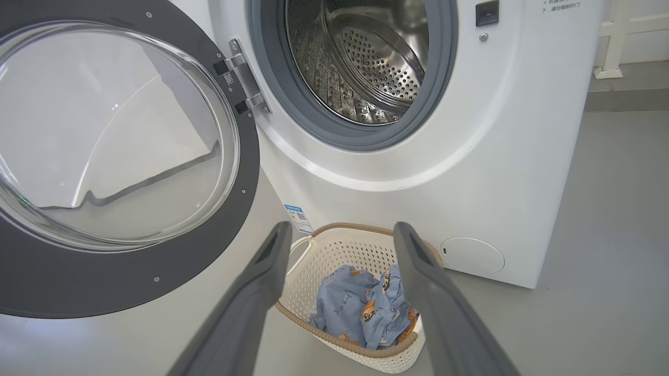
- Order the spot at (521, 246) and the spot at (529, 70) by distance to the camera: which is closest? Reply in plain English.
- The spot at (529, 70) is nearer the lens.
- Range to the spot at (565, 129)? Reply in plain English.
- Its depth is about 0.252 m.
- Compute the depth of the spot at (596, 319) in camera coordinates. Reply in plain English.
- Its depth is about 0.369 m.
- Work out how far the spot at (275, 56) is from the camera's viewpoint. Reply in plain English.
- It's 0.430 m away.
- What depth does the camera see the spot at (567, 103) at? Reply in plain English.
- Close to 0.238 m.
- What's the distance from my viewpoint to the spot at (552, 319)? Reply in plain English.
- Roughly 0.390 m.
